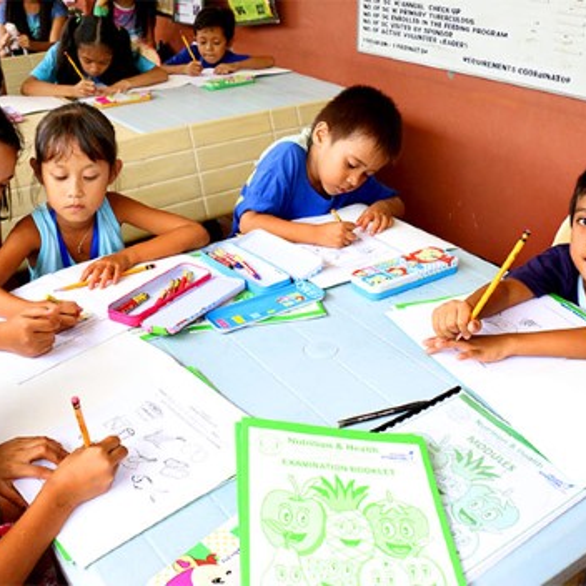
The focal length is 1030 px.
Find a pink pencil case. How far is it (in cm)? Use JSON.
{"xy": [157, 293], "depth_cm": 162.6}
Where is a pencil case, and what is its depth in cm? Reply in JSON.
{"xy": [263, 305], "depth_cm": 158.7}
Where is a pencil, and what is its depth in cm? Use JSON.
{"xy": [125, 273], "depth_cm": 170.1}
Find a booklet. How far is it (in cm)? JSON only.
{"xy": [488, 480], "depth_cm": 122.0}
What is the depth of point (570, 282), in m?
1.66
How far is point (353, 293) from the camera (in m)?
1.63
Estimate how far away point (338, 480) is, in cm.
119.8
